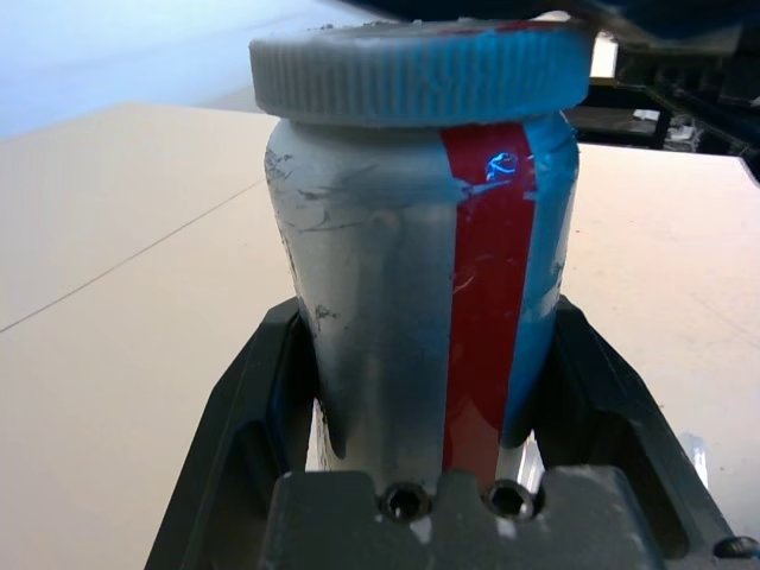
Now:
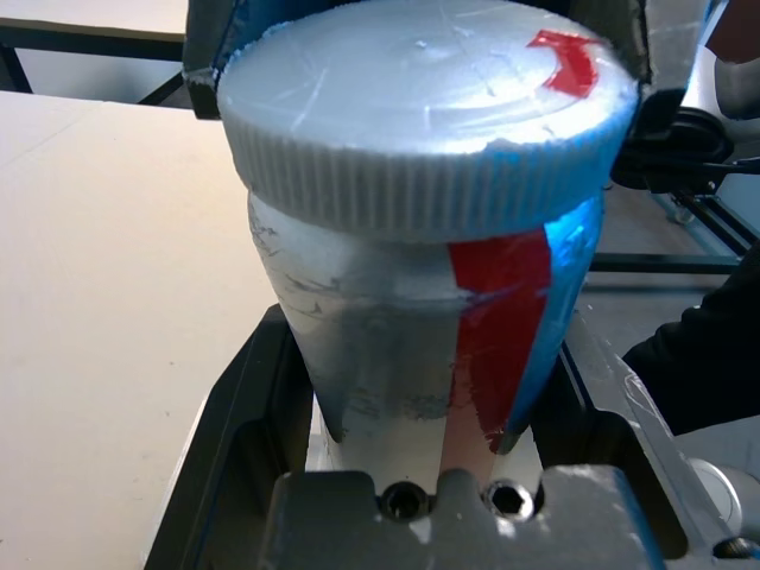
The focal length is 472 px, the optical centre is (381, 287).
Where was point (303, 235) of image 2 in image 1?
moved
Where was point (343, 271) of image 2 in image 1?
moved
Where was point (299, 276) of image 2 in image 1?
moved
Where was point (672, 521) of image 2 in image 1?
on the gripper
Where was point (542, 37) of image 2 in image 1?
out of view
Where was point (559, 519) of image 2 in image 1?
on the gripper
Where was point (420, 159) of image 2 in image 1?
moved
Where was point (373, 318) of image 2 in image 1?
moved
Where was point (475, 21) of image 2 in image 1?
out of view
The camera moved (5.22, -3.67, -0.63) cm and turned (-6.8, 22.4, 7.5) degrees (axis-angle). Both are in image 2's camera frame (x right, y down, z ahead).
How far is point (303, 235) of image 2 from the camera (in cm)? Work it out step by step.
Same point in image 1: it moved, so can't triangulate
Depth by eye ≈ 6.3 cm
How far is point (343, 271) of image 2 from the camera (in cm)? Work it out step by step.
Same point in image 1: it moved, so can't triangulate
Depth by eye ≈ 6.2 cm
